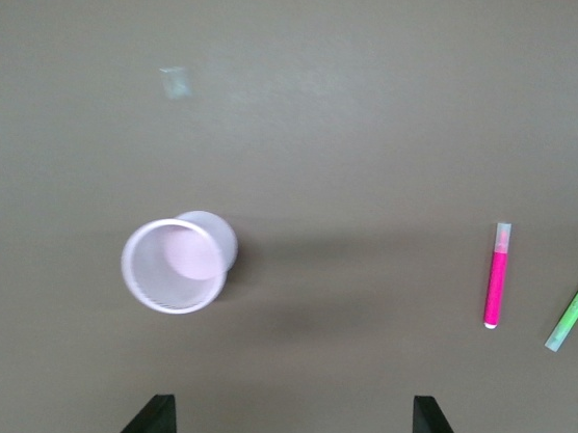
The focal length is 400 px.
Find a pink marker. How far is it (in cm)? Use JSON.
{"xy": [499, 261], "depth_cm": 47.7}
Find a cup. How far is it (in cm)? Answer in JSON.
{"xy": [178, 259], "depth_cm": 43.7}
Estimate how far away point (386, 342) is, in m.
0.501
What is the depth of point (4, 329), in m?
0.467
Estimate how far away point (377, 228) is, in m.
0.468
